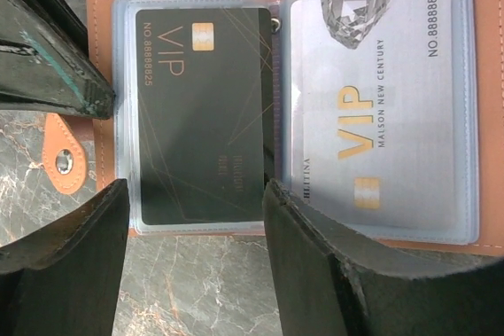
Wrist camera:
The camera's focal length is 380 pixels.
Input: To reach the white credit card at pixel (380, 70) starting at the dark grey credit card at pixel (203, 46), which would be the wrong way to move in the image, left or right?
Output: Left.
Input: Dragging the mouse pointer from the dark grey credit card at pixel (203, 46) to the white credit card at pixel (380, 70) in this image, which way would it move, right or left?
Output: Right.
